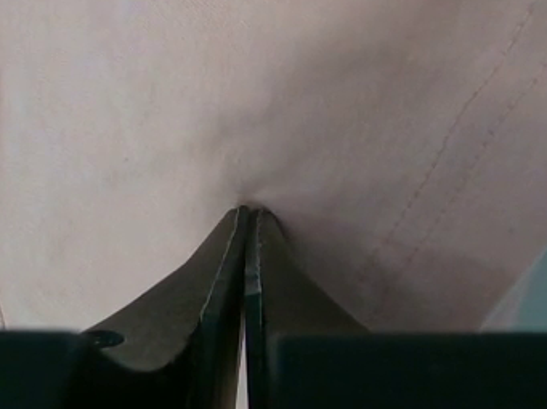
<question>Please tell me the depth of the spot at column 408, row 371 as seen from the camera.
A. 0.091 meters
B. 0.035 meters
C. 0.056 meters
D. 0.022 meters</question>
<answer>B.</answer>
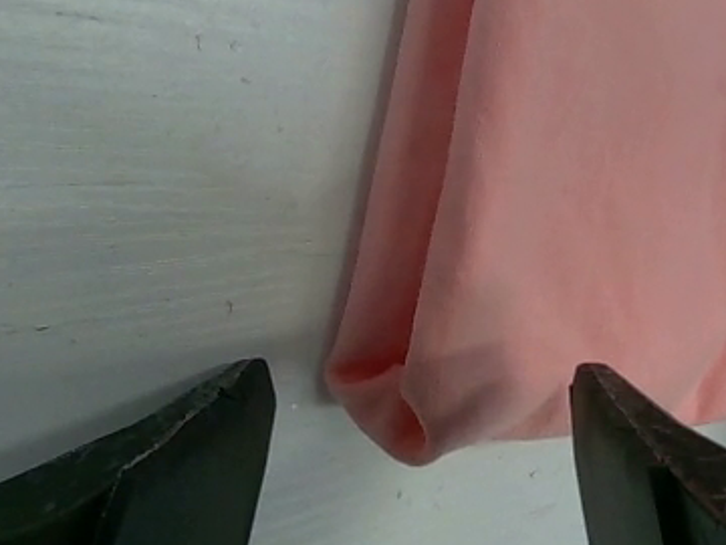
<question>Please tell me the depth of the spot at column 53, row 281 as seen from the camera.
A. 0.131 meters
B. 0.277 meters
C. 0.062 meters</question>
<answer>A.</answer>
